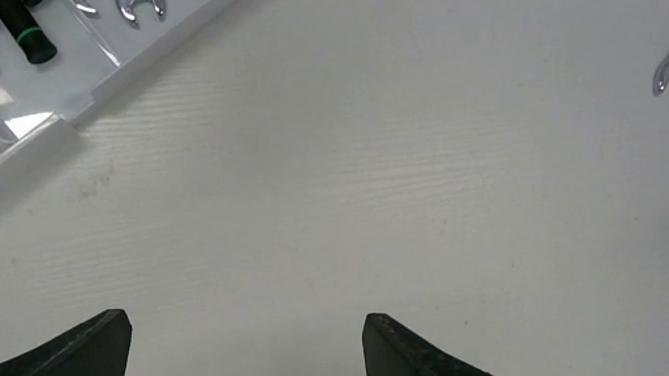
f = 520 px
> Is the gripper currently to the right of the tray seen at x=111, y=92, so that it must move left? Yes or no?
Yes.
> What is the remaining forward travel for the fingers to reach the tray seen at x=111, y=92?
19.2cm.
